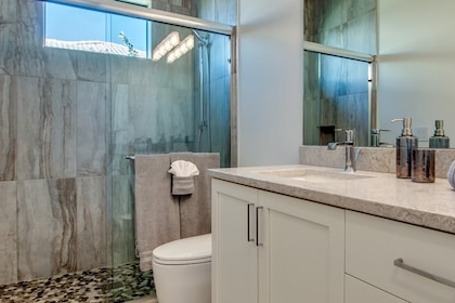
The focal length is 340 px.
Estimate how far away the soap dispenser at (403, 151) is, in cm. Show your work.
Edge pixels: (403, 117), (408, 178)
Actual size: about 22.4 cm
Apparent size = sqrt((408 - 403)^2 + (178 - 117)^2) = 61 px
Distance from the camera = focal length * actual size / apparent size = 340 * 22.4 / 61 = 124.9 cm
